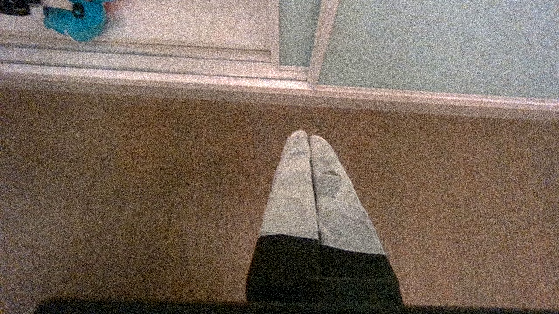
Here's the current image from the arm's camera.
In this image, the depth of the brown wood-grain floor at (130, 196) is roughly 64.7 cm.
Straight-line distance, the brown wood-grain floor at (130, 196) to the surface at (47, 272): 23.7 cm.
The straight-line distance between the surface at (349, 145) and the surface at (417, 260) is 31.3 cm.
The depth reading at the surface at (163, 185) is 65.5 cm.
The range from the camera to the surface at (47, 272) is 60.6 cm.
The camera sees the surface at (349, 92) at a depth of 63.1 cm.
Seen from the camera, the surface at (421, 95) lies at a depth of 62.5 cm.
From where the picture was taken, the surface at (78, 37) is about 59.6 cm away.
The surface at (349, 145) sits 68.9 cm from the camera.
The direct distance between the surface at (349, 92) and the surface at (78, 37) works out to 60.6 cm.
